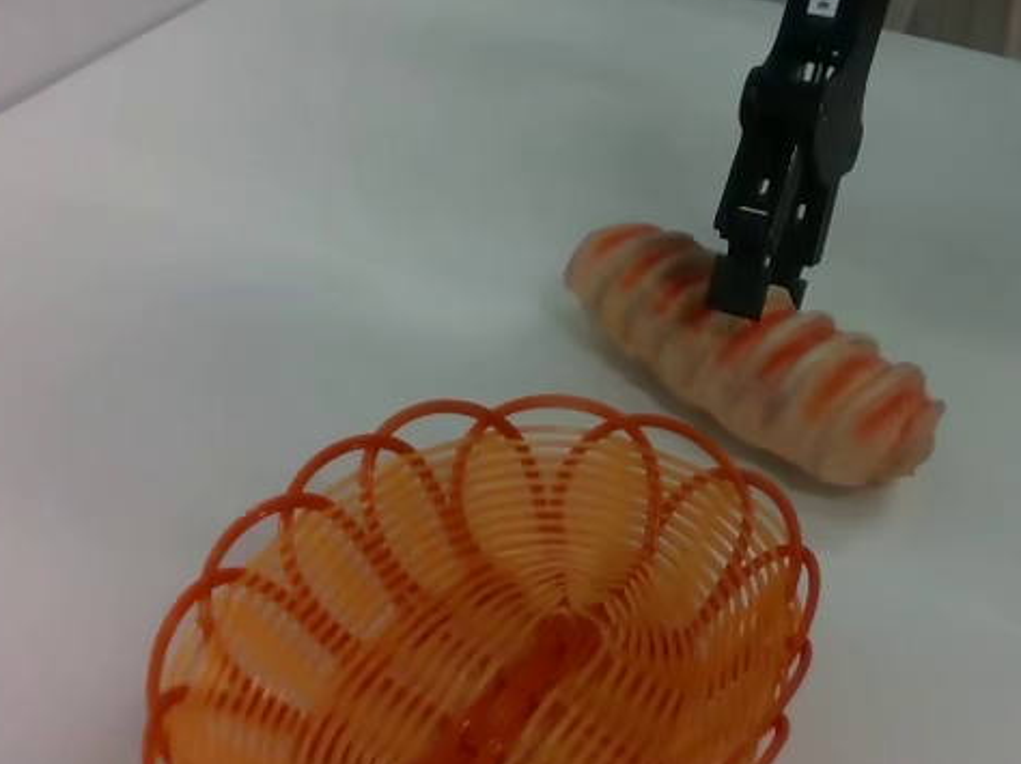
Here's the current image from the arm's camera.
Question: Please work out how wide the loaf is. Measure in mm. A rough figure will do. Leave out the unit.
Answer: 48

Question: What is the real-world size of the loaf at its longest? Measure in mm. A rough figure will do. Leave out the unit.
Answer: 143

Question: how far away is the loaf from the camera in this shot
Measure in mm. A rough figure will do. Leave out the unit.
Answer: 422

